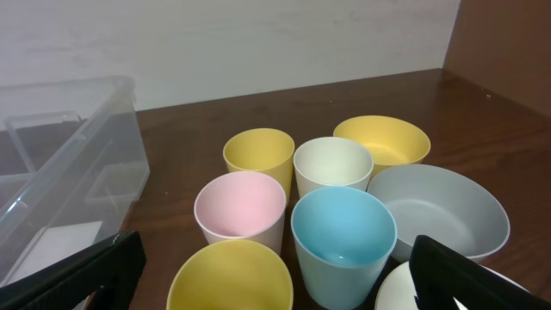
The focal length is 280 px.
To crop this photo so the pink cup at pixel (242, 201) stays in but the blue cup at pixel (343, 225) is cut off, which side should I trim from, right or left?
right
Should a rope on the container at pixel (75, 168) be pulled leftwards to centre it in the frame?
no
Suppose I rotate this shot 90° counterclockwise to make it portrait. Will the yellow cup at pixel (234, 276) sit higher or lower in the frame than the blue cup at pixel (343, 225)?
lower
If you were aiming the camera, would you swing it left or right to put the container at pixel (75, 168) dead centre?
left
